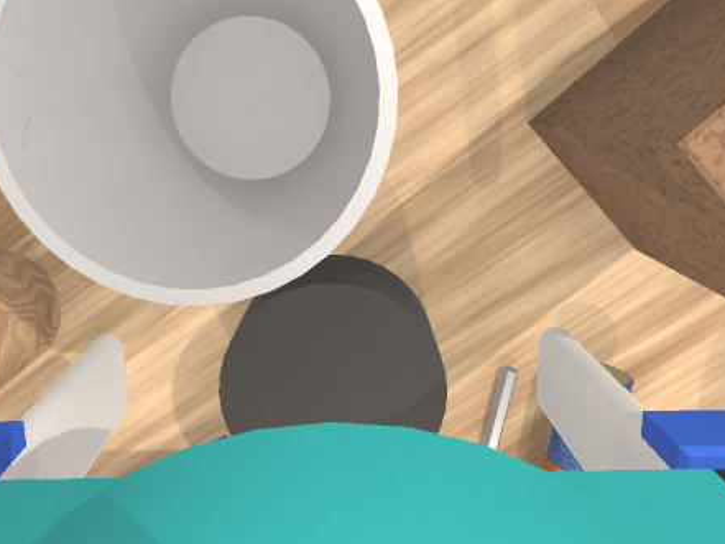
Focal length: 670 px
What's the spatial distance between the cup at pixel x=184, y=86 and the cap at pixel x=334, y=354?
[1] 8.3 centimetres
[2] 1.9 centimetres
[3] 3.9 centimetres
1
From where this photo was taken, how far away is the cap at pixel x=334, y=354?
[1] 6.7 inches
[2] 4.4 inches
1
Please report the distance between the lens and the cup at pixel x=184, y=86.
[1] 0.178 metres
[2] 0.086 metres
1
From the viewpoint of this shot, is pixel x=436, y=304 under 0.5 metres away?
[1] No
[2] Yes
2
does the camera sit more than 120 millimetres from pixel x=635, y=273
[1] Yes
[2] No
1
